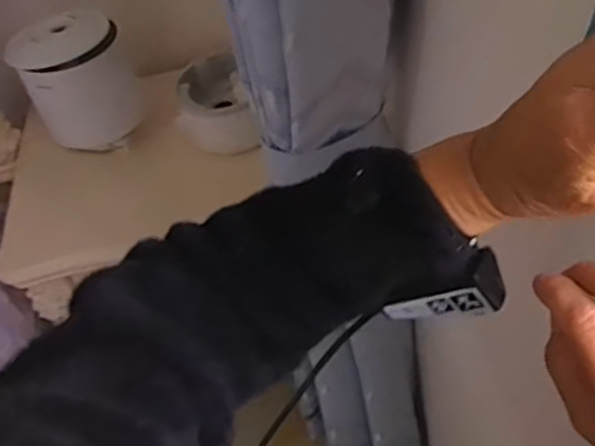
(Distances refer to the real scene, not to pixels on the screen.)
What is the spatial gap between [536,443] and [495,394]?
0.380 ft

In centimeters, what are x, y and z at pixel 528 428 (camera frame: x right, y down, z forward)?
(46.8, 40.8, 132.5)

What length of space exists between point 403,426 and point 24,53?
0.944m

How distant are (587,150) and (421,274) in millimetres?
117

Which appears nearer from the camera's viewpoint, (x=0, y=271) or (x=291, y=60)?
(x=291, y=60)

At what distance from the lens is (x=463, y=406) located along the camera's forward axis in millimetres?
1404

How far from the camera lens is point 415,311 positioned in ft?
1.254

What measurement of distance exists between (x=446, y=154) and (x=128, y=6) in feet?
3.604

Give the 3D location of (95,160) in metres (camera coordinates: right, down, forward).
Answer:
(-0.397, -0.130, 1.306)

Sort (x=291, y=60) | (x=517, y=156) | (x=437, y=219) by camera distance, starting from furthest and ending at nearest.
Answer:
1. (x=291, y=60)
2. (x=437, y=219)
3. (x=517, y=156)

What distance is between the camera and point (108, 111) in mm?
1239

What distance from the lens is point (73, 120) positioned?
121.7 centimetres

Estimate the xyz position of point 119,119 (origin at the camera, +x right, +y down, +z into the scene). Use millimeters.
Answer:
(-341, -205, 1263)

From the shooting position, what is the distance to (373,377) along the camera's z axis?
1.132m

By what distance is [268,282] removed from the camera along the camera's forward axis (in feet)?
1.182

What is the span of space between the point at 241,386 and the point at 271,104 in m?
0.380

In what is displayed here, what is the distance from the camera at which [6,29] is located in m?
1.201

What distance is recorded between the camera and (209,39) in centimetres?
122.8

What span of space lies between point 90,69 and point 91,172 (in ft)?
0.766

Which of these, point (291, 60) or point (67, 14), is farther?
point (67, 14)

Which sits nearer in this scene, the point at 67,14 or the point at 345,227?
the point at 345,227

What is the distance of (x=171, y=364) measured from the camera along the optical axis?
302 mm

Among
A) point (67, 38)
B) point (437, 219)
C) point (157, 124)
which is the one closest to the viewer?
point (437, 219)
